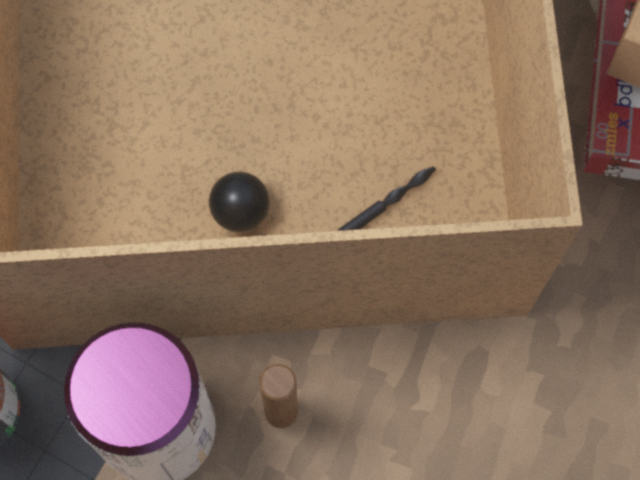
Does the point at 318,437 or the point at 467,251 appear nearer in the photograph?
the point at 467,251

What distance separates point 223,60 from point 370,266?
224 mm

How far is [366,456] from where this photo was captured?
2.516ft

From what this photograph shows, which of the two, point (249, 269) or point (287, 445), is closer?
point (249, 269)

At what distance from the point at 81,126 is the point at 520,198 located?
0.883ft

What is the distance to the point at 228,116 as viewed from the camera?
826mm

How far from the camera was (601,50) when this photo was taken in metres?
0.793

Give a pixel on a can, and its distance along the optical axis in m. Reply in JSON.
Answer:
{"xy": [140, 402], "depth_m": 0.652}

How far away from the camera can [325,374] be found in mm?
781

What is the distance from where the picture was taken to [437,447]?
30.27 inches

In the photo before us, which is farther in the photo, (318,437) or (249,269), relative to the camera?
(318,437)

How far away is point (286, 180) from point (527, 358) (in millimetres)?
177

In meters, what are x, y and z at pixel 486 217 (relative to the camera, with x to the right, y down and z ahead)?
(0.099, -0.013, 0.807)

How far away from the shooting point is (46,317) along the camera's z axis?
72.2cm

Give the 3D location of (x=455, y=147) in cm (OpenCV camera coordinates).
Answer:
(8.2, -5.6, 82.1)

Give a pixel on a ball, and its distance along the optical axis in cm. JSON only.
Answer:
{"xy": [239, 201], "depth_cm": 77.2}

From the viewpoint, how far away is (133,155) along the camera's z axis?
81.8 cm

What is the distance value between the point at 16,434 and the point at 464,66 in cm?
34.7

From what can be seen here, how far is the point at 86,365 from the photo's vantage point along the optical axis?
657 millimetres
